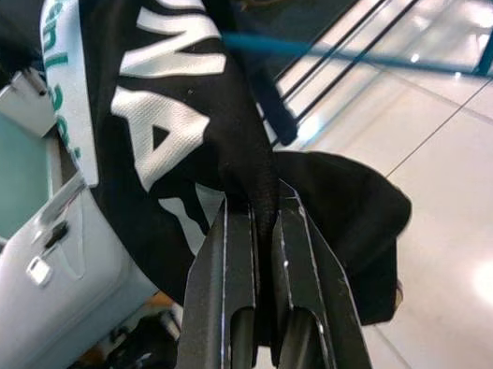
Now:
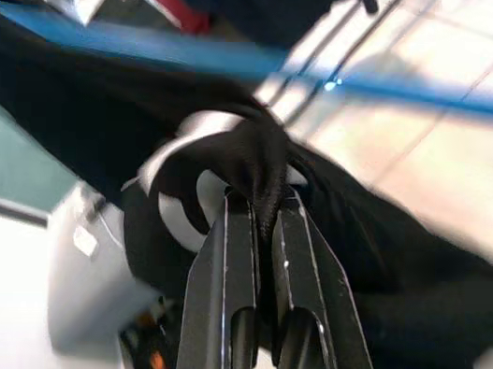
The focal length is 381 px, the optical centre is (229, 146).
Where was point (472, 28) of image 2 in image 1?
[426, 88]
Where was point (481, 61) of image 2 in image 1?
[432, 118]
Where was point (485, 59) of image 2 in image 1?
[435, 116]
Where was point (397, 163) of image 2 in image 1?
hidden
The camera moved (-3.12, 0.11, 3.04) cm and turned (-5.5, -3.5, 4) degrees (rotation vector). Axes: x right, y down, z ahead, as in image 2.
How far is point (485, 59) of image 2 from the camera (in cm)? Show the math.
Match in image 1: (435, 116)
Lens distortion: small
Corrected for the turn = (435, 116) rotated by (5.5, 3.5, -4) degrees = (465, 61)
Disparity in x = 465 - 485 = -20 px
Pixels from centre = 465 - 229 = 236 px
Depth = (focal length * move right - pixels from centre * move ahead) / disparity = (381 * (-3.12) - 236 * 3.04) / (-20) = (-1188.72 - 717.44) / (-20) = -1906.16 / (-20) = 95.3 cm
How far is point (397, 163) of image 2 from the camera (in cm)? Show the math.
Match in image 1: hidden, so can't triangulate
Depth by eye ~ 98.0 cm
